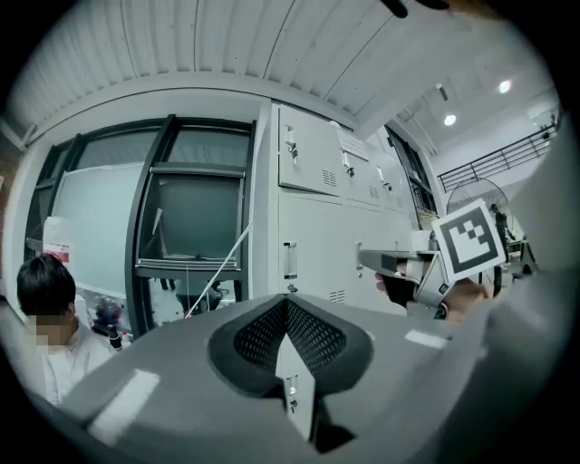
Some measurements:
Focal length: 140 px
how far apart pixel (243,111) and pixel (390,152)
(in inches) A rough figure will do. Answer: It comes to 91 in.
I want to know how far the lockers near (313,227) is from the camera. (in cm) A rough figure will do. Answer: It's 44 cm away.
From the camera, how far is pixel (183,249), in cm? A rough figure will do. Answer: 101 cm from the camera.
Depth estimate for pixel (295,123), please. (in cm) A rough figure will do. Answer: 49 cm, roughly.
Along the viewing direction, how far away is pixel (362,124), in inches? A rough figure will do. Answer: Estimated at 52 in.
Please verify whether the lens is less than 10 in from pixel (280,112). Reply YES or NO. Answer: NO
